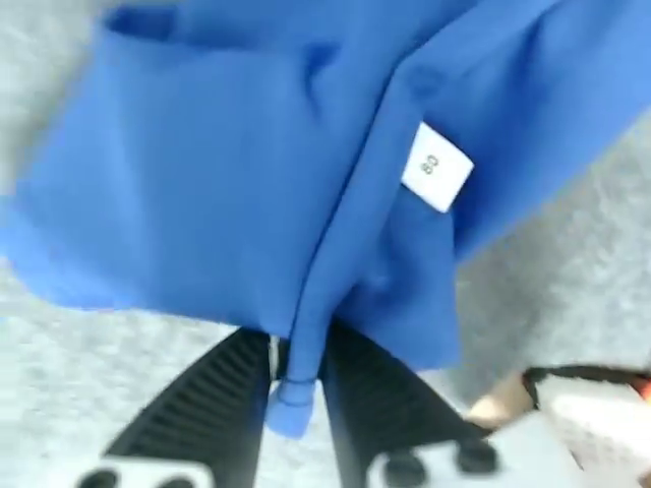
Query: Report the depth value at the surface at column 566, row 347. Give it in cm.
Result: It's about 22.9 cm away.
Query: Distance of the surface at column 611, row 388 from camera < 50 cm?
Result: Yes.
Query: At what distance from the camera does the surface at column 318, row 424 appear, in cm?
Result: Depth: 24.0 cm.
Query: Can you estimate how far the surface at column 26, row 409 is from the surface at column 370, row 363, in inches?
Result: Estimated: 8.0 in.
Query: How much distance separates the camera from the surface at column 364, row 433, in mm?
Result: Roughly 87 mm from the viewpoint.
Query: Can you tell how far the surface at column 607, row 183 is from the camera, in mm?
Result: Estimated at 191 mm.
